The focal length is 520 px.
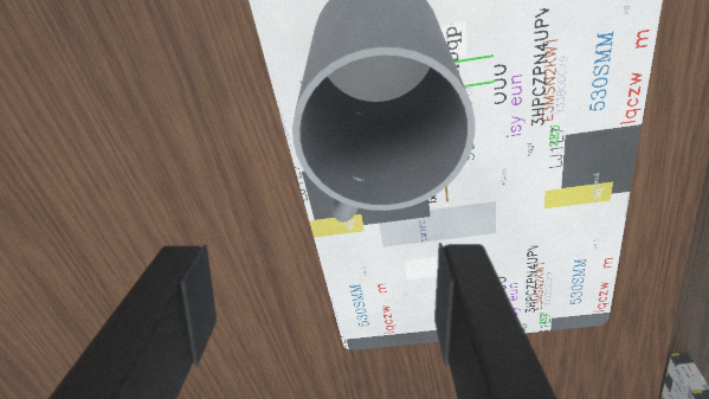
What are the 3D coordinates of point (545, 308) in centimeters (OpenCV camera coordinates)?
(16.0, 9.1, 43.5)

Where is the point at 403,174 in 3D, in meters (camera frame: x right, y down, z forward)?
(0.023, -0.012, 0.252)

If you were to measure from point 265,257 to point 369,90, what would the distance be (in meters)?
0.162

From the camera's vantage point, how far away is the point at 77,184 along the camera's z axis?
36.8 cm

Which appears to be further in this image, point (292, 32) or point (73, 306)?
point (73, 306)

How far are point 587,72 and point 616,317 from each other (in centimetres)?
23.2

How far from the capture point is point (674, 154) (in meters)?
0.350

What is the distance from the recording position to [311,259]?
1.337ft

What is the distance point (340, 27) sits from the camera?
229mm

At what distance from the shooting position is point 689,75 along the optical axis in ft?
1.043

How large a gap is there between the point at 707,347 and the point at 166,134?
5.775 ft

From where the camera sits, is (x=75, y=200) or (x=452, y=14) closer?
(x=452, y=14)

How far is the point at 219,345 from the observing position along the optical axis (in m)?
0.468

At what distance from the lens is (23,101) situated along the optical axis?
0.332 m

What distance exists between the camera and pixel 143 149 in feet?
1.154

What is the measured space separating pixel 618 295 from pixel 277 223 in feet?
0.930

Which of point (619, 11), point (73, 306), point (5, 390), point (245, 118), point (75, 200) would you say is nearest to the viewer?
point (619, 11)
